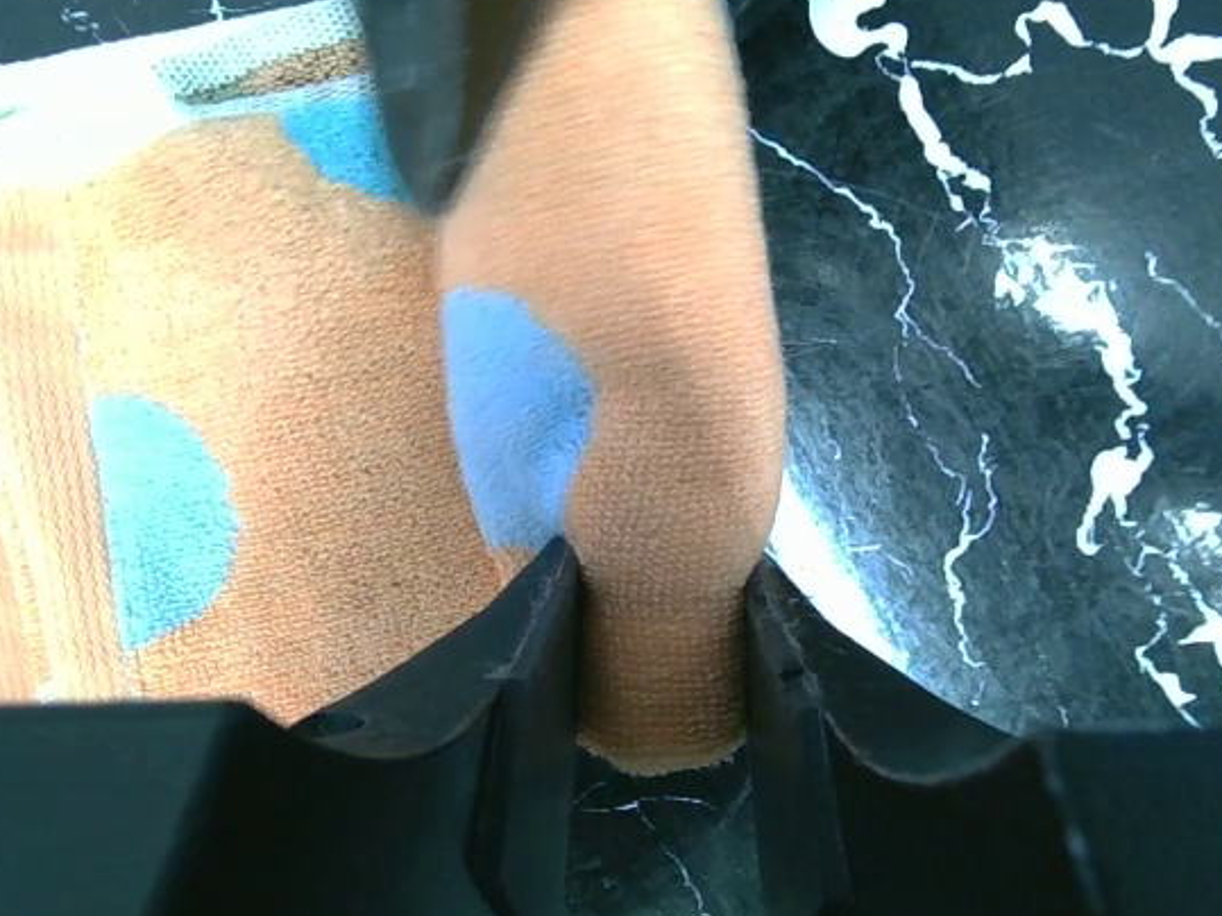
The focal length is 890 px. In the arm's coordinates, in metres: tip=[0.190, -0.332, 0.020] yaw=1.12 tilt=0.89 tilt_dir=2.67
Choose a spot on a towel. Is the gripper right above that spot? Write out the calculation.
Towel: pixel (273, 416)
Going straight down, the gripper lands at: (665, 578)
Error right in the picture: about -0.065 m
Error up in the picture: about 0.026 m
Picture right, in the arm's axes = (cos(yaw), sin(yaw)) = (cos(1.12), sin(1.12)) = (0.436, 0.900)
Picture up, in the arm's axes = (-sin(yaw), cos(yaw)) = (-0.900, 0.436)
Move = error right * picture right + error up * picture up = -0.065 * (0.436, 0.900) + 0.026 * (-0.900, 0.436) = (-0.052, -0.047) m
New position = tip + move = (0.190, -0.332) + (-0.052, -0.047) = (0.138, -0.379) m
Distance to move = sqrt((-0.052)^2 + (-0.047)^2) = 0.070 m
Lined up (within 0.02 m)? 0.070 >= 0.02, so no
